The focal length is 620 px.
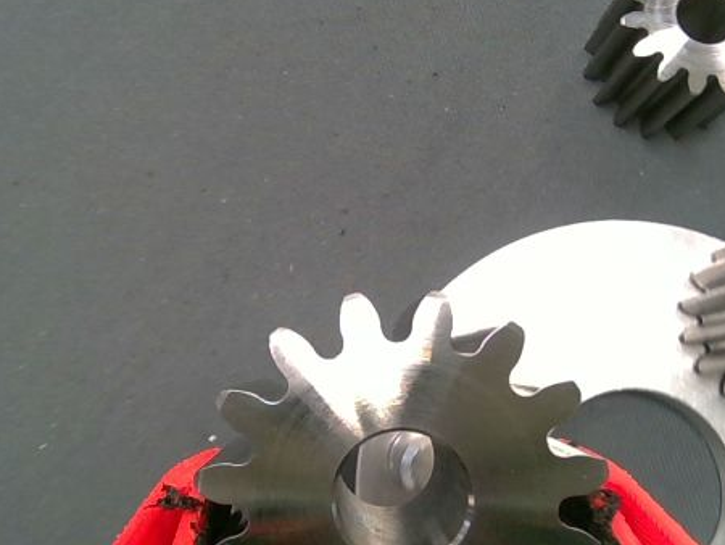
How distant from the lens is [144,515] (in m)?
0.072

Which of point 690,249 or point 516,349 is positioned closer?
point 516,349

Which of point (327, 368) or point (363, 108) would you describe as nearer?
point (327, 368)

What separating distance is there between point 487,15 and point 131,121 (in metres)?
0.105

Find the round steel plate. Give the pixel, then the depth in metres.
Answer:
[571, 316], 0.156 metres

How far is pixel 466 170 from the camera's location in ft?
0.561

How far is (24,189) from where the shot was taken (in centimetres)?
16.4

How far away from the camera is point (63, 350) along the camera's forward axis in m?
0.156

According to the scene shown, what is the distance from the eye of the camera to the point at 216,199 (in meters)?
0.166

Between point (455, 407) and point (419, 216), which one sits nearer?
point (455, 407)

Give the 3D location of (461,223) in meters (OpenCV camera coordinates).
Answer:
(0.026, -0.013, 0.168)

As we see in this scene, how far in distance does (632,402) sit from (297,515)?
0.115 meters

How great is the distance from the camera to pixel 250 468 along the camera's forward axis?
7.1cm

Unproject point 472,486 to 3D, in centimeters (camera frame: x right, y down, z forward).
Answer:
(1.3, 2.5, 7.2)

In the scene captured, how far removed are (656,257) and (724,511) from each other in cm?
6.5

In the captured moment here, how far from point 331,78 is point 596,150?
76mm

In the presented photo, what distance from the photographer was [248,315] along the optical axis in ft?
0.526

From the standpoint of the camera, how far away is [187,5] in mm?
178
